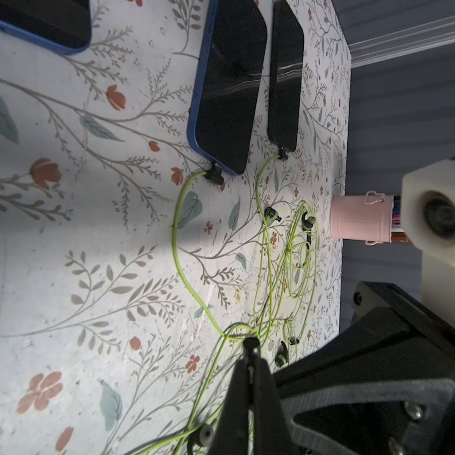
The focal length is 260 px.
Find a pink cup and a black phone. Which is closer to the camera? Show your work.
Pink cup: pixel (361, 215), depth: about 51.1 cm
Black phone: pixel (288, 35), depth: about 29.7 cm
Compare the depths: 29.7 < 51.1
Closer to the camera: black phone
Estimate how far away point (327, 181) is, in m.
0.518
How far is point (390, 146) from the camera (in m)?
0.654
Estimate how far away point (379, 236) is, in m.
0.506
